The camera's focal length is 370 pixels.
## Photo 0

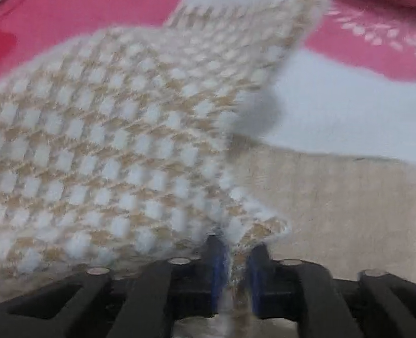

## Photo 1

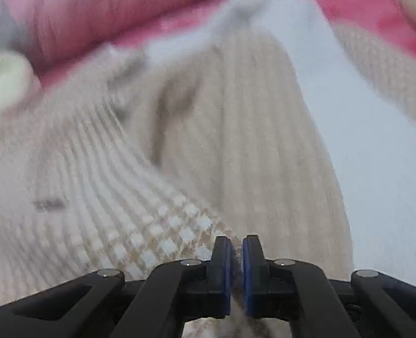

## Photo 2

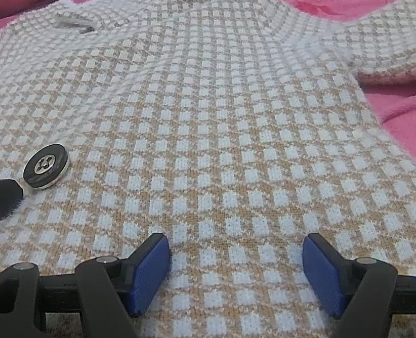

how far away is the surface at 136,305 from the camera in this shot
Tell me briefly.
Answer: I'd estimate 0.097 metres.
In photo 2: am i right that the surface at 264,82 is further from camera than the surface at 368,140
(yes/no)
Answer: Yes.
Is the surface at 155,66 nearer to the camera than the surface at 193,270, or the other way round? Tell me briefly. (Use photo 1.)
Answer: The surface at 193,270 is closest.
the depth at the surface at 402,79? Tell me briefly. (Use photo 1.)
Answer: It's roughly 0.299 metres from the lens.
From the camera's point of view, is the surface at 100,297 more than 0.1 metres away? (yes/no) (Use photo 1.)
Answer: No.
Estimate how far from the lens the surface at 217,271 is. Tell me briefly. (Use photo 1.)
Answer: I'd say 0.096 metres.
